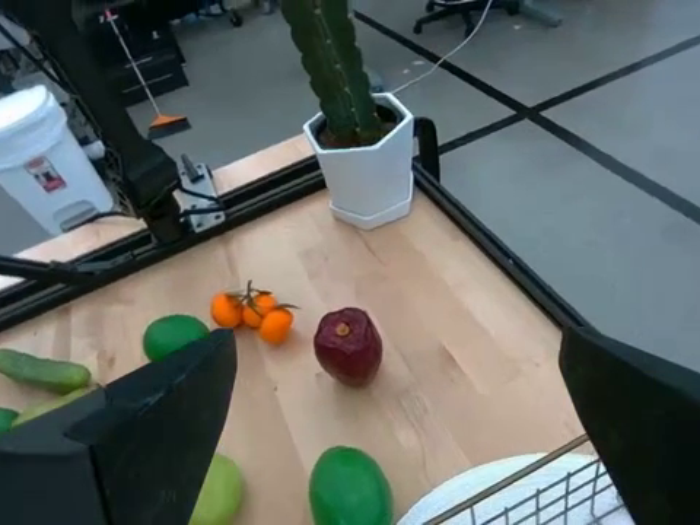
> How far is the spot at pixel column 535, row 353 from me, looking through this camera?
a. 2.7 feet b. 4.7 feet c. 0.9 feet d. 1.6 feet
d.
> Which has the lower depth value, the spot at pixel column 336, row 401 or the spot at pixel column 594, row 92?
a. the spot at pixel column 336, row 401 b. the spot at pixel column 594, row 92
a.
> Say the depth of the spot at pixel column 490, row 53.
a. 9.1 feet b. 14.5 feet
a.
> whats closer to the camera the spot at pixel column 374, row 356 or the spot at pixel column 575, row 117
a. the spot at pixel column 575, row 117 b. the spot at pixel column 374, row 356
b.
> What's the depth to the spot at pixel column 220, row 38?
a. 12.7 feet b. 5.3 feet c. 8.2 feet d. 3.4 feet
a.
